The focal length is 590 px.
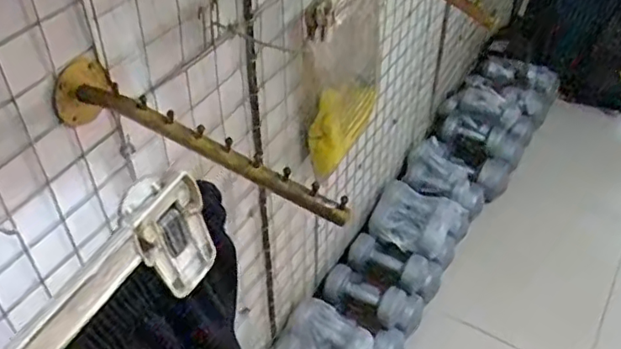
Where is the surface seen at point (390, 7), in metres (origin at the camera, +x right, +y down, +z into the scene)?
(0.165, -0.343, 1.214)

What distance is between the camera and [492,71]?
2.023 meters

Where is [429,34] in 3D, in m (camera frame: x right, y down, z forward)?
(0.317, -0.373, 1.564)

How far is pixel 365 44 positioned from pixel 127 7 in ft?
1.924

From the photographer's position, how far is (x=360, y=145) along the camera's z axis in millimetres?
1407

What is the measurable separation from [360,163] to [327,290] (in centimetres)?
32.1

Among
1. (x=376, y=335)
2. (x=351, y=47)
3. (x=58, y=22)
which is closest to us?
(x=58, y=22)

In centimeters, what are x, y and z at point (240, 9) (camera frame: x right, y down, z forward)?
(-9.1, -21.5, 76.7)

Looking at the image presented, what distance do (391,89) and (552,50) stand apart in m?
1.177

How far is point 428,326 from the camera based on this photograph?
1541mm

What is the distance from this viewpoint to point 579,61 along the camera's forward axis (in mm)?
2271

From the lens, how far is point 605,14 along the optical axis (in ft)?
6.772

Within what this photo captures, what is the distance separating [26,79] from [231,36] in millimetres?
296

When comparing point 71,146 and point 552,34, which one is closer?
point 71,146

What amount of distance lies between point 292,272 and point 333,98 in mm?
422

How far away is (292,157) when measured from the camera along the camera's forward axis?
103.4cm

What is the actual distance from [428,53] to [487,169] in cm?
46.0

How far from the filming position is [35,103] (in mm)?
544

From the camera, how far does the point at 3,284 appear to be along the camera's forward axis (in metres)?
0.585

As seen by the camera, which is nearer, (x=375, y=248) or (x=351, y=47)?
(x=351, y=47)

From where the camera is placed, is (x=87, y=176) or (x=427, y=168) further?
(x=427, y=168)

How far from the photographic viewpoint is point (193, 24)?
69.6 cm

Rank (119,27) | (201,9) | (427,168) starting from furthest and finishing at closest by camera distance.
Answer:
1. (427,168)
2. (201,9)
3. (119,27)
